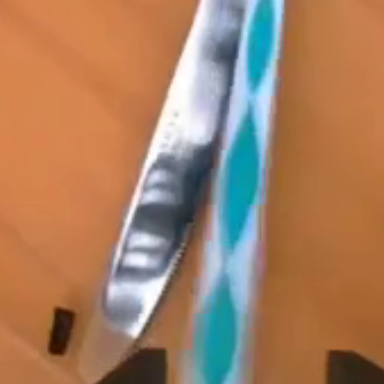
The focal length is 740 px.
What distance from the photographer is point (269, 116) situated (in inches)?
6.51

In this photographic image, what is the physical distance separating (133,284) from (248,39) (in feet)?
0.20

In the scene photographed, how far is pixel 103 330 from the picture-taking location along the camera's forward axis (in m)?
0.18

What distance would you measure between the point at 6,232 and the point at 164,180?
43 millimetres

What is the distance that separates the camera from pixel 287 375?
17.2 cm

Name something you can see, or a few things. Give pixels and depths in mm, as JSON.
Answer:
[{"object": "teal-and-white stick", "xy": [237, 217], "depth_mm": 166}, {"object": "slim knife", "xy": [176, 183], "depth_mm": 172}]

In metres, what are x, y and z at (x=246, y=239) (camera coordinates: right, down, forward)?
(0.012, 0.011, 0.166)

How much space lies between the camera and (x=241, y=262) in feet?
0.55

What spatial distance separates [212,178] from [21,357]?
67mm

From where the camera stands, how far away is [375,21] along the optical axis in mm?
165

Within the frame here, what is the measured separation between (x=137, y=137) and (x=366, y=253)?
0.06m

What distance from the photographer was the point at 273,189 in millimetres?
170

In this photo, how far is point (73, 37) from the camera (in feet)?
0.57

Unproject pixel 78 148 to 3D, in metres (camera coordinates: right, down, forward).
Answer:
(-0.027, -0.010, 0.177)

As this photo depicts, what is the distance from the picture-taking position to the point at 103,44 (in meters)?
0.17
